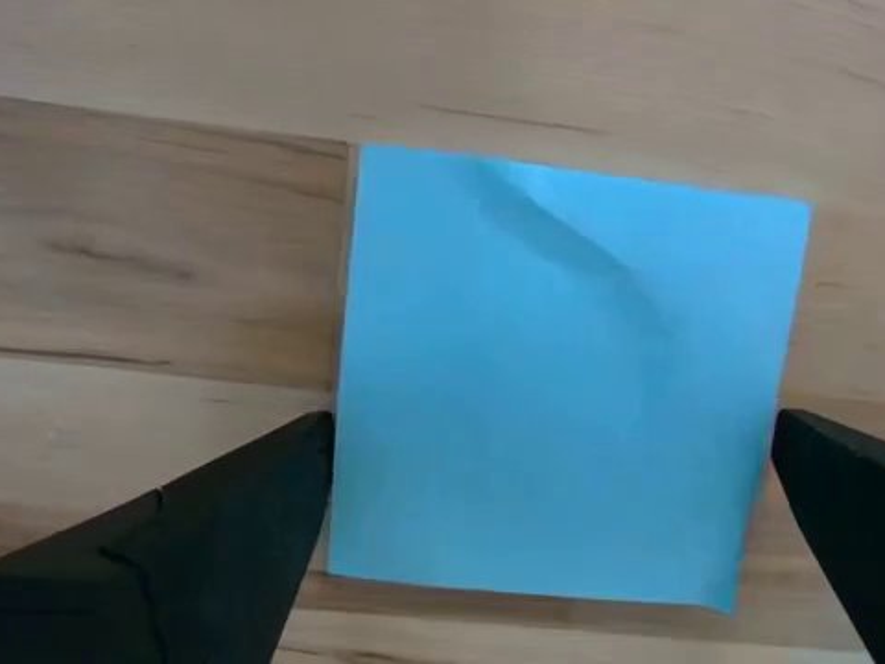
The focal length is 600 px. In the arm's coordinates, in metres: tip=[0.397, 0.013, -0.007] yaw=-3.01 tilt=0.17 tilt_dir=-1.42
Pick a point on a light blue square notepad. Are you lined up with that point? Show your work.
Light blue square notepad: at (570, 377)
Going straight down, the gripper lands at: (563, 437)
Offset right in the picture ≈ 0.001 m
Offset up in the picture ≈ 0.012 m
Picture right, in the arm's axes = (cos(yaw), sin(yaw)) = (cos(-3.01), sin(-3.01)) = (-0.991, -0.131)
Picture up, in the arm's axes = (-sin(yaw), cos(yaw)) = (0.131, -0.991)
Move = offset right × picture right + offset up × picture up = 0.001 × (-0.991, -0.131) + 0.012 × (0.131, -0.991) = (0.001, -0.012) m
New position = tip + move = (0.397, 0.013) + (0.001, -0.012) = (0.398, 0.001) m
Distance to move = √(0.001² + (-0.012)²) = 0.012 m
Lined up (within 0.02 m)? 0.012 < 0.02, so yes
